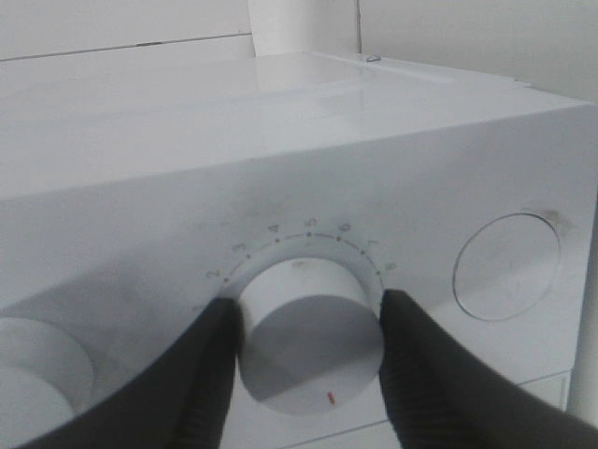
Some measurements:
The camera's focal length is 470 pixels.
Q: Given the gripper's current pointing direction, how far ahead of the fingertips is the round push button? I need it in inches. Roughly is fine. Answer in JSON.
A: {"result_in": 1}
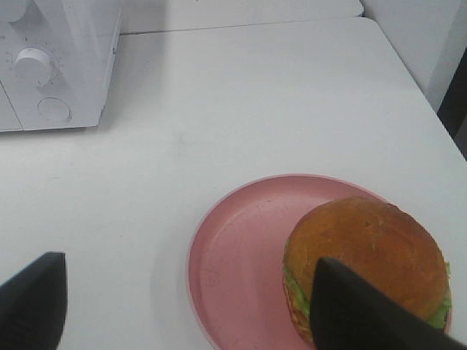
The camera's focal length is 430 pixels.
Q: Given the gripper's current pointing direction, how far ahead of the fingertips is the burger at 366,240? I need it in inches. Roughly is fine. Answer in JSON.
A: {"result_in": 6}
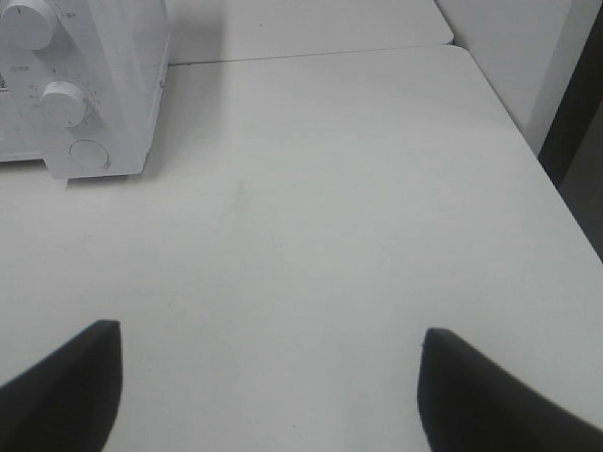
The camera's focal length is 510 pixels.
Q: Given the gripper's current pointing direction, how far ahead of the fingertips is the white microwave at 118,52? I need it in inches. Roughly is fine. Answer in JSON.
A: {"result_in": 16}
